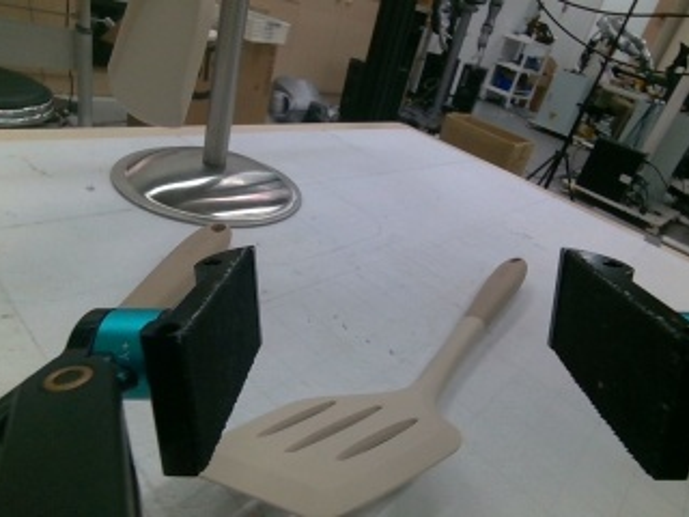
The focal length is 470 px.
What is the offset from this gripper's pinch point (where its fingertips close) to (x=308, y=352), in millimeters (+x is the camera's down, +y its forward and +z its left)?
(41, 132, 32)

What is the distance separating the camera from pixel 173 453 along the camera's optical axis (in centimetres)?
7.5

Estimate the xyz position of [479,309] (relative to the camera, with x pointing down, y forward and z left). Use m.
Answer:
(0.034, 0.311, -0.091)

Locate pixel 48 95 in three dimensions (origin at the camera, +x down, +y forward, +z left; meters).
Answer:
(-0.381, 1.115, 0.692)

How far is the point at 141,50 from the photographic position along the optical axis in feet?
1.01

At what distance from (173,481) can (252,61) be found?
6.184 ft

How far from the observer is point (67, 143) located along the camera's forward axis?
391 mm

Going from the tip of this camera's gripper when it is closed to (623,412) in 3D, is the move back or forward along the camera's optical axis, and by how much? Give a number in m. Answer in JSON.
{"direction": "back", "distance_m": 0.033}

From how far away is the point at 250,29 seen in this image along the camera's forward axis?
1.77m

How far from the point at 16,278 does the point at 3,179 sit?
0.12m

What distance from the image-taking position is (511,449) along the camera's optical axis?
0.726ft

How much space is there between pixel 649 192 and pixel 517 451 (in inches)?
128.03

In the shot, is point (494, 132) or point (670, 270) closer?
point (670, 270)

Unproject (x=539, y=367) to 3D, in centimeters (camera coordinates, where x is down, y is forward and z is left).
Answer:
(6.7, 28.3, -12.0)

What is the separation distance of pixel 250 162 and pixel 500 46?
4.52m

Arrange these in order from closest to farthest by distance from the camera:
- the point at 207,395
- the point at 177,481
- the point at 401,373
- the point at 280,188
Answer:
the point at 207,395 < the point at 177,481 < the point at 401,373 < the point at 280,188

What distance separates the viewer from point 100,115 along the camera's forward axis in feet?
7.30

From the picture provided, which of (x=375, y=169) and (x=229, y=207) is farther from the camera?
(x=375, y=169)

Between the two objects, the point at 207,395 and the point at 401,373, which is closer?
the point at 207,395

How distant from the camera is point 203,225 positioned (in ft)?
1.09

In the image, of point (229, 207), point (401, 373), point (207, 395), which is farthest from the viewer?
point (229, 207)

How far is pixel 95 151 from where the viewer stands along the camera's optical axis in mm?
390

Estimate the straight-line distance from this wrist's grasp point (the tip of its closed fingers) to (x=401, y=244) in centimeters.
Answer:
27.0

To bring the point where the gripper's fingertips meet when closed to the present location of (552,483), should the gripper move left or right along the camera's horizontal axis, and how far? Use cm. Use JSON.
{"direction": "right", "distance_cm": 8.1}

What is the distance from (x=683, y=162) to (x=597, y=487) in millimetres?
3473

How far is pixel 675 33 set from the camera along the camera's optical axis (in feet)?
12.24

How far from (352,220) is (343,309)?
0.412 feet
